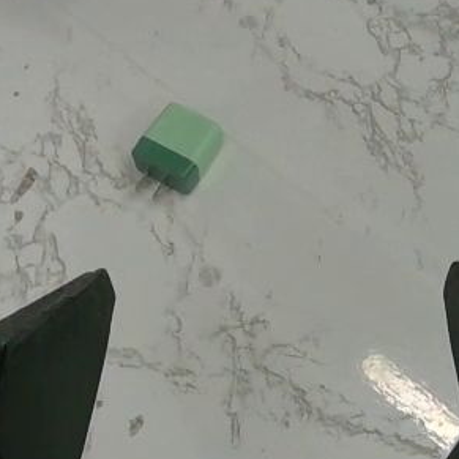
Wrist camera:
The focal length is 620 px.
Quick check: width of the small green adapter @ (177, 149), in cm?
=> 4.3
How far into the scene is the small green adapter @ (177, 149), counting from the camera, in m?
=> 0.377
